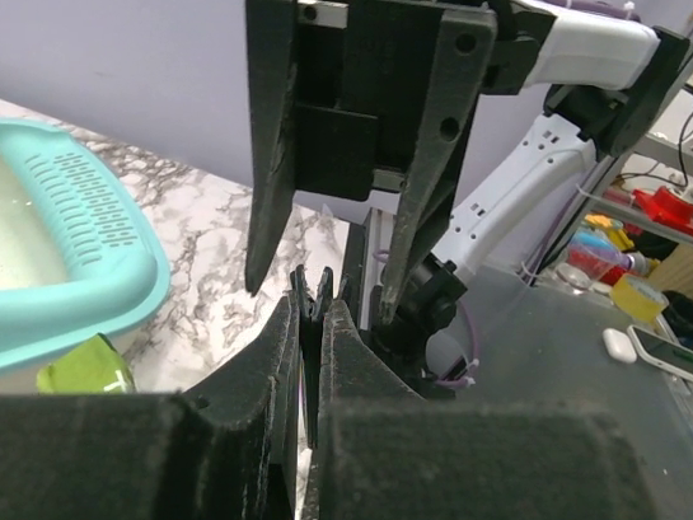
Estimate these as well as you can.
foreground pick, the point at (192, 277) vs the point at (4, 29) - The point at (192, 277)
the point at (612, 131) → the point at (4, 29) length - 33.8 inches
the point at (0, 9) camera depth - 28.5 inches
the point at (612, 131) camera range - 19.1 inches
